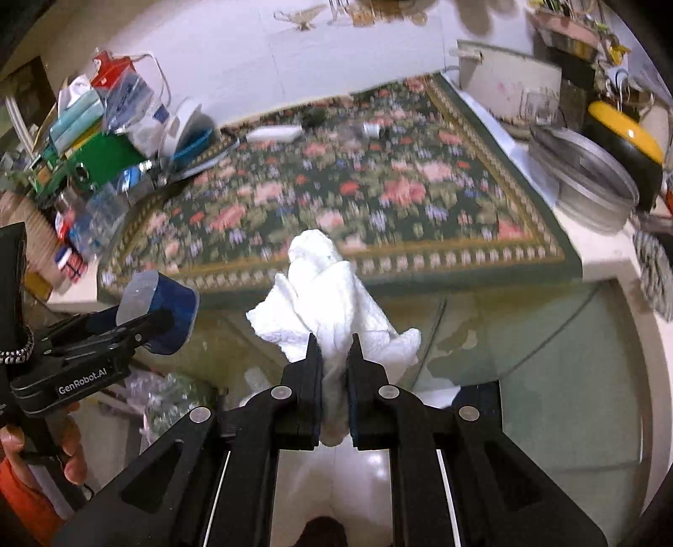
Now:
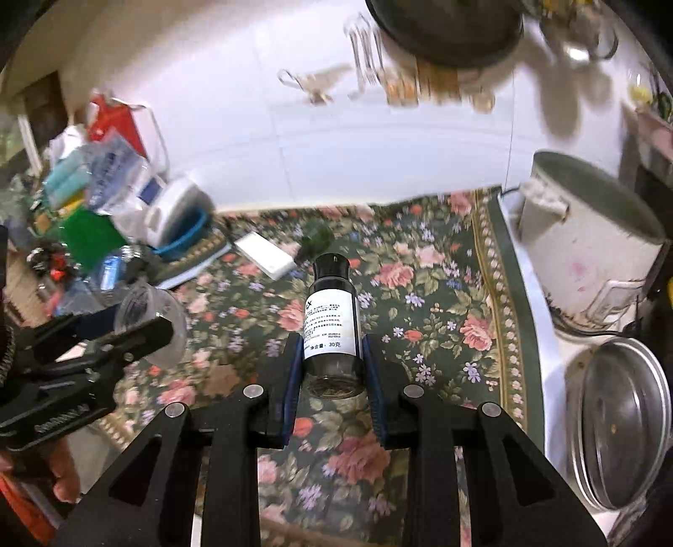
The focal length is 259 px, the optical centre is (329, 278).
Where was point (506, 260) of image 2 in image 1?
[454, 100]
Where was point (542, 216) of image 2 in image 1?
[467, 64]
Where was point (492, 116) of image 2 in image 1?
[427, 27]
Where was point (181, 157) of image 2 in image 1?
[183, 90]
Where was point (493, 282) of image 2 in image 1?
[450, 114]
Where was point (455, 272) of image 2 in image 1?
[422, 118]
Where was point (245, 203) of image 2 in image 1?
[246, 113]
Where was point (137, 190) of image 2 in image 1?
[150, 113]
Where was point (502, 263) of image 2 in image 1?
[452, 102]
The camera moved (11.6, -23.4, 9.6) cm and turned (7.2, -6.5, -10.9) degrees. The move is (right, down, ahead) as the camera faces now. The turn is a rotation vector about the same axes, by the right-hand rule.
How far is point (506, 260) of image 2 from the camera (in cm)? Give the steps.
Same point in image 1: (454, 100)
Lens distortion: too large to triangulate
Depth by eye ~ 30.6 cm
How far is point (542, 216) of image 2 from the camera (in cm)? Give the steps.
Same point in image 1: (467, 64)
Lens distortion: too large to triangulate
Depth by eye ~ 23.1 cm
